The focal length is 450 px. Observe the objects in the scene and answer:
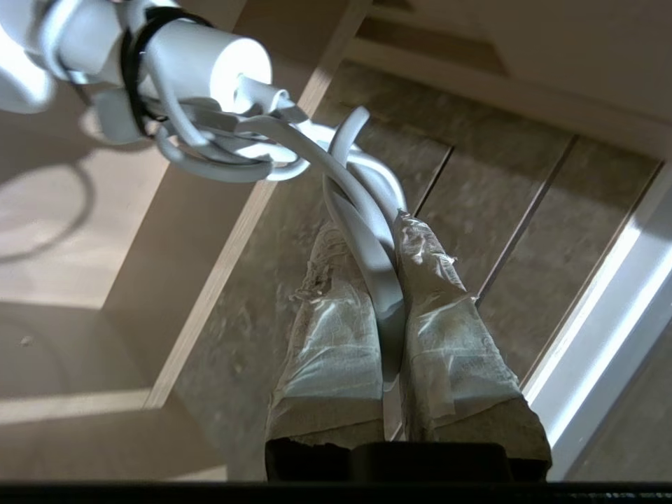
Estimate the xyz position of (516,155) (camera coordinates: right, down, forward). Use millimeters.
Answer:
(143, -76, 356)

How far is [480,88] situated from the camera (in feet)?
1.11

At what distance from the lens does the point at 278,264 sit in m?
0.49

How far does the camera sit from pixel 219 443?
1.627 feet

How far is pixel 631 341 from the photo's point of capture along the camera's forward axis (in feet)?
1.14

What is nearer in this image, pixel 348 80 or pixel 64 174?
pixel 64 174

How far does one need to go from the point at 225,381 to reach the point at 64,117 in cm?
30.6

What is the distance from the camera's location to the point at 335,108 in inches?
19.16

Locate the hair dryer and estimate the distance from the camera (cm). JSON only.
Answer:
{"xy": [199, 52], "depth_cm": 19.8}

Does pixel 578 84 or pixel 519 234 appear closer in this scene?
pixel 578 84

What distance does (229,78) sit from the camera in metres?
0.20

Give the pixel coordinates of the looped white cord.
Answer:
(354, 190)

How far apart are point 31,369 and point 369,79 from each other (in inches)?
15.36

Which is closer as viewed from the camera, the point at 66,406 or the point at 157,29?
the point at 157,29

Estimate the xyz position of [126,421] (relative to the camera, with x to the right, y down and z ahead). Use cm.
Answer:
(-16.6, 13.5, 36.1)

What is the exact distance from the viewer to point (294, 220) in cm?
49.2

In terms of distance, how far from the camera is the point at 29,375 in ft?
1.08

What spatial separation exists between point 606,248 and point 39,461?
40.1cm

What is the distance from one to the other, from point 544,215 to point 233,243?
0.24 metres
